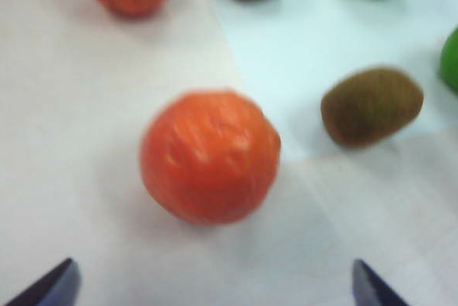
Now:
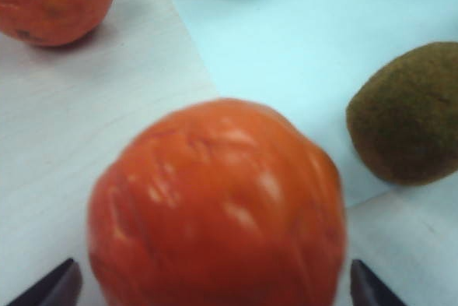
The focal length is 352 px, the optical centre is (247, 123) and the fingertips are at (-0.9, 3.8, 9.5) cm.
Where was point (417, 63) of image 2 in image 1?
[364, 76]
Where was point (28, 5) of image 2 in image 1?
out of view
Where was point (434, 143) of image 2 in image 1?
[365, 121]
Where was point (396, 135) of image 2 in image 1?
[346, 115]
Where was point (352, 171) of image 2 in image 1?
[320, 136]
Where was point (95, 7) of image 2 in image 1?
out of view
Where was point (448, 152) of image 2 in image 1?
[372, 127]
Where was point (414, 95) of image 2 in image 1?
[359, 93]
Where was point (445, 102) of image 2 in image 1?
[375, 99]
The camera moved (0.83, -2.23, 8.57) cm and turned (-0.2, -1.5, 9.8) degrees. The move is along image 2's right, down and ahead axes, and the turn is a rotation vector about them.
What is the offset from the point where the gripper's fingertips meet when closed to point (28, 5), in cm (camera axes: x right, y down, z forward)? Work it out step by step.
Match in image 1: out of view, so can't triangulate
Depth ≈ 17.2 cm
Right of the camera = (x − centre x) × depth / focal length = (28 − 247) × 17.2 / 352 = -10.7 cm
Down from the camera = (y − centre y) × depth / focal length = (5 − 123) × 17.2 / 352 = -5.8 cm
Offset = (right, down, depth) − fingertips = (-10.7, -5.8, 17.2) − (-0.9, 3.8, 9.5) = (-9.8, -9.6, 7.7) cm
Between the fingers? no
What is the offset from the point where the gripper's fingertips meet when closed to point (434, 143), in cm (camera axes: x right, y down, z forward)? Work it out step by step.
Match in image 1: (365, 121)
Lens distortion: small
Without the rotation = (365, 121) rotated by (0.2, 1.5, -9.8) degrees = (373, 99)
Parallax in x = 373 − 434 = -61 px
Pixels from centre = 373 − 247 = 126 px
Depth = (focal length × move right − pixels from centre × move ahead) / parallax = (352 × 0.83 − 126 × 8.57) / (-61) = (292.16 − 1079.82) / (-61) = -787.66 / (-61) = 12.9 cm
Right of the camera = (x − centre x) × depth / focal length = (434 − 247) × 12.9 / 352 = 6.9 cm
Down from the camera = (y − centre y) × depth / focal length = (143 − 123) × 12.9 / 352 = 0.7 cm
Offset = (right, down, depth) − fingertips = (6.9, 0.7, 12.9) − (-0.9, 3.8, 9.5) = (7.8, -3.1, 3.4) cm
Between the fingers? no
